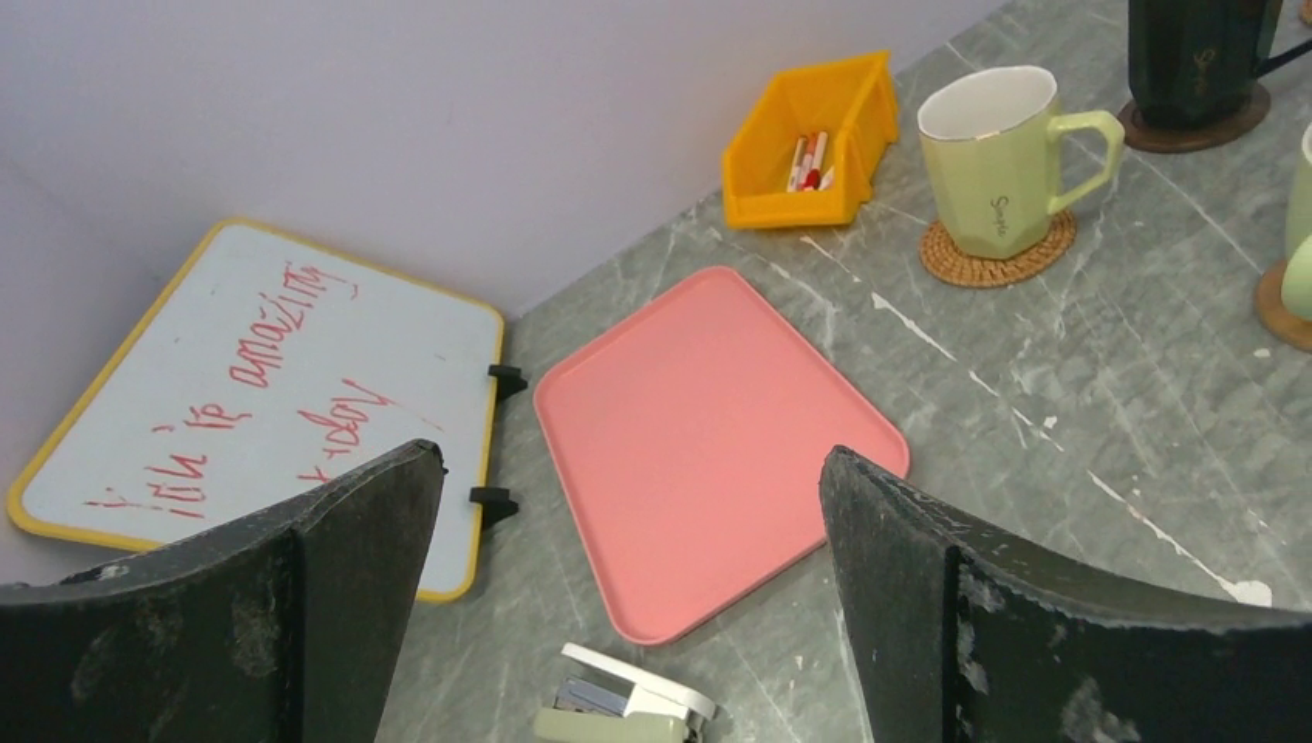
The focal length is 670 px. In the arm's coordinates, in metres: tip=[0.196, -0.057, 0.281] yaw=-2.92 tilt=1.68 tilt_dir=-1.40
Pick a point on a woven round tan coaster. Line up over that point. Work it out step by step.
Woven round tan coaster: at (958, 270)
Going straight down, the gripper lands: below the picture
Gap right in the picture: about 0.134 m
Gap up in the picture: about 0.321 m
Picture right, in the arm's axes = (cos(yaw), sin(yaw)) = (cos(-2.92), sin(-2.92)) = (-0.976, -0.220)
Picture up, in the arm's axes = (-sin(yaw), cos(yaw)) = (0.220, -0.976)
Move = gap right * picture right + gap up * picture up = 0.134 * (-0.976, -0.220) + 0.321 * (0.220, -0.976) = (-0.060, -0.343) m
Goal = tip + move = (0.196, -0.057) + (-0.060, -0.343) = (0.136, -0.400) m
Distance to move = sqrt((-0.060)^2 + (-0.343)^2) = 0.348 m
Lined up before moving (within 0.02 m)? 0.348 >= 0.02, so no
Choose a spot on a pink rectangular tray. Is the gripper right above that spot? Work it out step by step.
Pink rectangular tray: at (698, 409)
Going straight down, the gripper lands: below the picture
Gap right in the picture: about -0.081 m
Gap up in the picture: about 0.267 m
Picture right, in the arm's axes = (cos(yaw), sin(yaw)) = (cos(-2.92), sin(-2.92)) = (-0.976, -0.220)
Picture up, in the arm's axes = (-sin(yaw), cos(yaw)) = (0.220, -0.976)
Move = gap right * picture right + gap up * picture up = -0.081 * (-0.976, -0.220) + 0.267 * (0.220, -0.976) = (0.138, -0.243) m
Goal = tip + move = (0.196, -0.057) + (0.138, -0.243) = (0.334, -0.300) m
Distance to move = sqrt(0.138^2 + (-0.243)^2) = 0.279 m
Lined up (within 0.02 m)? 0.279 >= 0.02, so no
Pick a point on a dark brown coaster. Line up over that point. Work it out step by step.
Dark brown coaster: at (1286, 332)
Going straight down, the gripper lands: below the picture
Gap right in the picture: about 0.266 m
Gap up in the picture: about 0.186 m
Picture right, in the arm's axes = (cos(yaw), sin(yaw)) = (cos(-2.92), sin(-2.92)) = (-0.976, -0.220)
Picture up, in the arm's axes = (-sin(yaw), cos(yaw)) = (0.220, -0.976)
Move = gap right * picture right + gap up * picture up = 0.266 * (-0.976, -0.220) + 0.186 * (0.220, -0.976) = (-0.219, -0.240) m
Goal = tip + move = (0.196, -0.057) + (-0.219, -0.240) = (-0.023, -0.297) m
Distance to move = sqrt((-0.219)^2 + (-0.240)^2) = 0.325 m
Lined up before moving (within 0.02 m)? 0.325 >= 0.02, so no
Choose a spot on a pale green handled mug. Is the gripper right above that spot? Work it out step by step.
Pale green handled mug: at (1009, 205)
Going straight down, the gripper lands: below the picture
Gap right in the picture: about 0.168 m
Gap up in the picture: about 0.300 m
Picture right, in the arm's axes = (cos(yaw), sin(yaw)) = (cos(-2.92), sin(-2.92)) = (-0.976, -0.220)
Picture up, in the arm's axes = (-sin(yaw), cos(yaw)) = (0.220, -0.976)
Move = gap right * picture right + gap up * picture up = 0.168 * (-0.976, -0.220) + 0.300 * (0.220, -0.976) = (-0.098, -0.330) m
Goal = tip + move = (0.196, -0.057) + (-0.098, -0.330) = (0.098, -0.387) m
Distance to move = sqrt((-0.098)^2 + (-0.330)^2) = 0.344 m
Lined up (within 0.02 m)? 0.344 >= 0.02, so no
